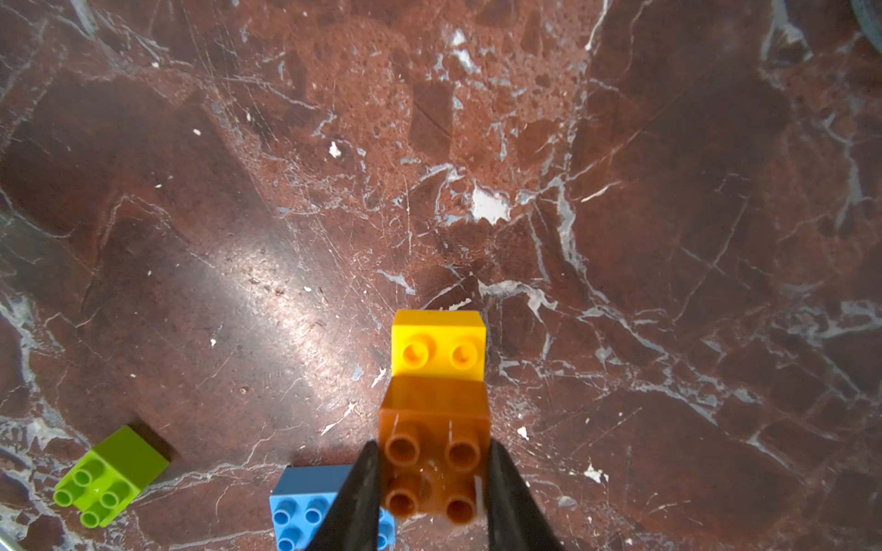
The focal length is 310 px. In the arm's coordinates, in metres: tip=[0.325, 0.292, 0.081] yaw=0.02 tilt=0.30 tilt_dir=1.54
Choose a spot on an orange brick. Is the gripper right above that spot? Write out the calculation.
Orange brick: at (434, 410)
Spot straight below the gripper: (433, 454)
Error right in the picture ≈ 0.000 m
Error up in the picture ≈ 0.016 m
Picture right, in the arm's axes = (cos(yaw), sin(yaw)) = (cos(0.02), sin(0.02)) = (1.000, 0.020)
Picture up, in the arm's axes = (-sin(yaw), cos(yaw)) = (-0.020, 1.000)
Move = error right · picture right + error up · picture up = 0.000 · (1.000, 0.020) + 0.016 · (-0.020, 1.000) = (0.000, 0.016) m
New position = tip + move = (0.325, 0.292) + (0.000, 0.016) = (0.325, 0.308) m
Length of the move = √(0.000² + 0.016²) = 0.016 m
Lined up (within 0.02 m)? 0.016 < 0.02, so yes
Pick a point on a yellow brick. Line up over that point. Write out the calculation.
Yellow brick: at (438, 344)
Spot straight below the gripper: (433, 454)
Error right in the picture ≈ 0.002 m
Error up in the picture ≈ 0.027 m
Picture right, in the arm's axes = (cos(yaw), sin(yaw)) = (cos(0.02), sin(0.02)) = (1.000, 0.020)
Picture up, in the arm's axes = (-sin(yaw), cos(yaw)) = (-0.020, 1.000)
Move = error right · picture right + error up · picture up = 0.002 · (1.000, 0.020) + 0.027 · (-0.020, 1.000) = (0.001, 0.027) m
New position = tip + move = (0.325, 0.292) + (0.001, 0.027) = (0.326, 0.319) m
Length of the move = √(0.001² + 0.027²) = 0.027 m
Already lined up (within 0.02 m)? 0.027 ≥ 0.02, so no
